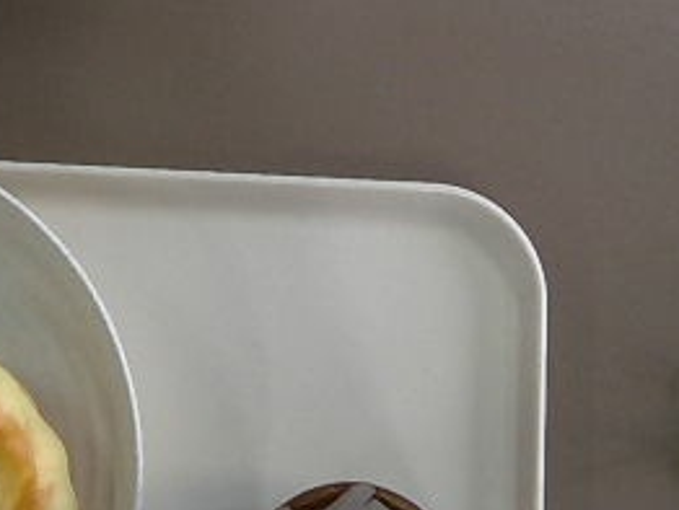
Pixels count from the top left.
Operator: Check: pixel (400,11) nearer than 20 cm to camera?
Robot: Nope.
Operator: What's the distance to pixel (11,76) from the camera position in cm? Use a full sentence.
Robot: The distance from the camera to pixel (11,76) is 37.6 cm.
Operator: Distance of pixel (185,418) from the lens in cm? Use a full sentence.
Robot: By my estimate, pixel (185,418) is 36.3 cm from the camera.
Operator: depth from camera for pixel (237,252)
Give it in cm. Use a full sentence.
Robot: Relative to the camera, pixel (237,252) sits at a depth of 36.8 cm.
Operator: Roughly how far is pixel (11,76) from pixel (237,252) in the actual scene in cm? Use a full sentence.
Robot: The straight-line distance between pixel (11,76) and pixel (237,252) is 9.3 cm.
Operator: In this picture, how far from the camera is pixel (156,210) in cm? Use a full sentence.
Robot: Along the camera's viewing axis, pixel (156,210) is 37.0 cm out.
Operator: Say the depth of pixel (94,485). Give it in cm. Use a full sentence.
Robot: The camera depth at pixel (94,485) is 34.6 cm.
